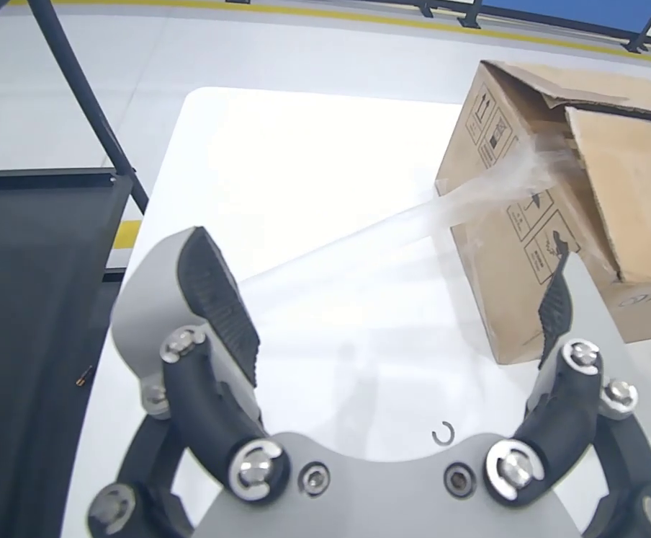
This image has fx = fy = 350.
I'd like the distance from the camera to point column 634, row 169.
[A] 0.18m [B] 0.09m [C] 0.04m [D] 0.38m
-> A
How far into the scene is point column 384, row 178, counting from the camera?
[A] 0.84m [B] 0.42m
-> B
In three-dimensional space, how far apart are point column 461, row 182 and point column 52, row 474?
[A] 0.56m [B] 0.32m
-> A
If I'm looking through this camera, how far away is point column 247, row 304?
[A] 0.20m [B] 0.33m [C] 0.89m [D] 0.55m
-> B
